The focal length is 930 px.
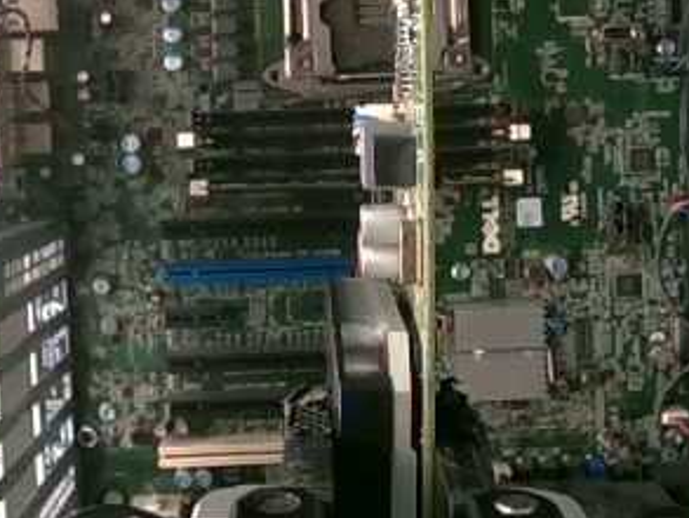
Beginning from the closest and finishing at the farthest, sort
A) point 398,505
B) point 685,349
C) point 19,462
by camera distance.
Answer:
point 398,505
point 19,462
point 685,349

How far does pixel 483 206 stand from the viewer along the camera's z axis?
16.90 inches

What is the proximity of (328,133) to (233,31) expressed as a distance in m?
0.06

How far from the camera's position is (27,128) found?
1.313 ft

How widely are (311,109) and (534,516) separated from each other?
32.7 centimetres

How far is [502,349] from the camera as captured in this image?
1.426ft

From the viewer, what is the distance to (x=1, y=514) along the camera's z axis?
33.4 cm

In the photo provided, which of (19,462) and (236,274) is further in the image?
(236,274)

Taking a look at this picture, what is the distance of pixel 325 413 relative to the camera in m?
0.15

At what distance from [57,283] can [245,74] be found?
124mm

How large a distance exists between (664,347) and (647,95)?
4.65 inches

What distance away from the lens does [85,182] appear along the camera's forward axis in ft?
1.38

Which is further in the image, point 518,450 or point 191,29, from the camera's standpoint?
point 518,450

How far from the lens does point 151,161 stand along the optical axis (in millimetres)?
420

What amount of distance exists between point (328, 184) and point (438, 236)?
2.23 inches

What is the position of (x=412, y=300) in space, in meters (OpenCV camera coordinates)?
(0.011, 0.006, 0.154)

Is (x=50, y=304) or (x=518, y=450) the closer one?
(x=50, y=304)

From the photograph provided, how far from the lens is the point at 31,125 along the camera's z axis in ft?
1.31

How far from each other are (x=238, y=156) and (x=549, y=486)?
206 mm

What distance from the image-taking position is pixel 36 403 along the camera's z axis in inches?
14.72

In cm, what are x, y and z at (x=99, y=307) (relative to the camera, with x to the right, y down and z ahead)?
(-11.2, 2.1, 43.0)

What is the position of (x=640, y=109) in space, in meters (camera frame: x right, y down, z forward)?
(0.138, -0.070, 0.426)

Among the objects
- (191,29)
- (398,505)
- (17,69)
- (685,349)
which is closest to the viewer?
(398,505)
